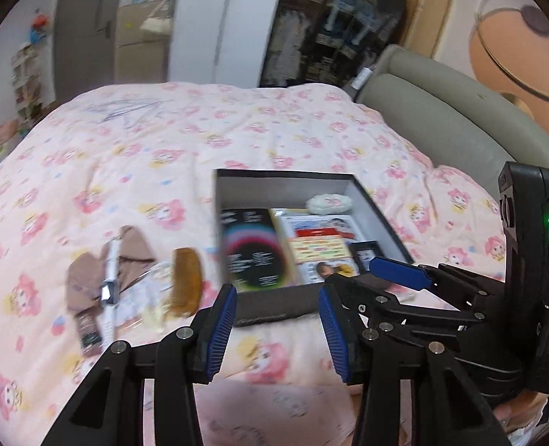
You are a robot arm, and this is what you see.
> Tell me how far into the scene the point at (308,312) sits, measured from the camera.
It's 13.0 inches away.
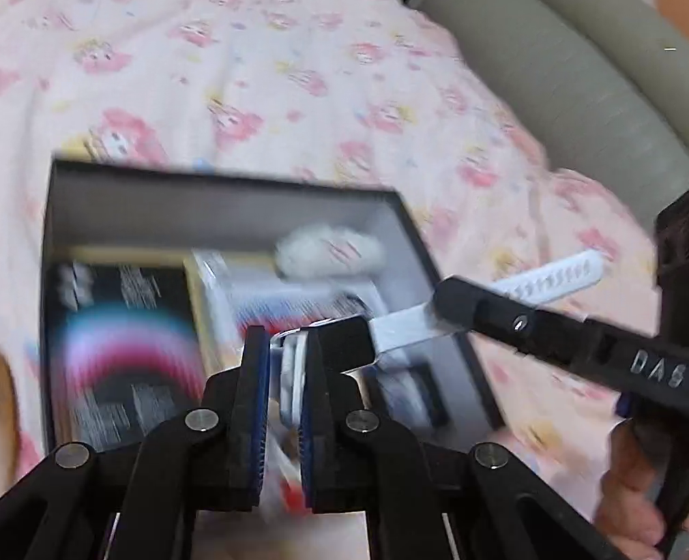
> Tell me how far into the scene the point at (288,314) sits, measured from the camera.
It's 12.9 inches away.
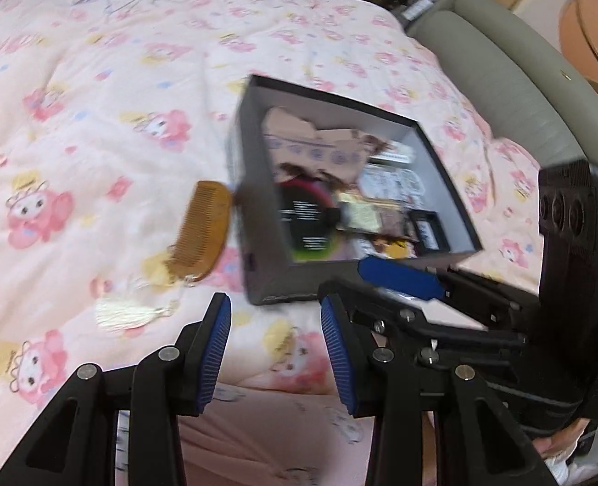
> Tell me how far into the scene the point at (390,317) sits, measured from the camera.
It's 4.6 inches away.
